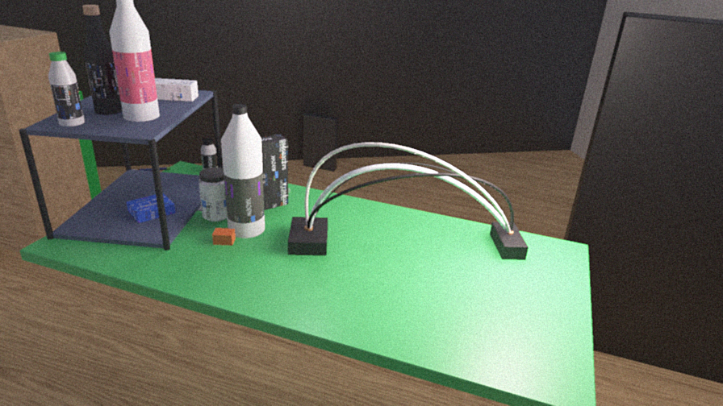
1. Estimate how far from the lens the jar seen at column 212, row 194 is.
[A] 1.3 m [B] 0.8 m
A
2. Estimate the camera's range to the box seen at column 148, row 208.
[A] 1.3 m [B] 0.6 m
A
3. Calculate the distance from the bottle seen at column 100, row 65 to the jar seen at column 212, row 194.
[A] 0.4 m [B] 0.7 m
A
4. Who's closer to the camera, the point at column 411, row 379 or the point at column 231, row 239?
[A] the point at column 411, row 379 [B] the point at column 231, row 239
B
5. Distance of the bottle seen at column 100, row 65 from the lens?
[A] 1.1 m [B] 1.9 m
A
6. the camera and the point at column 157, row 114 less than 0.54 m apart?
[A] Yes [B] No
B
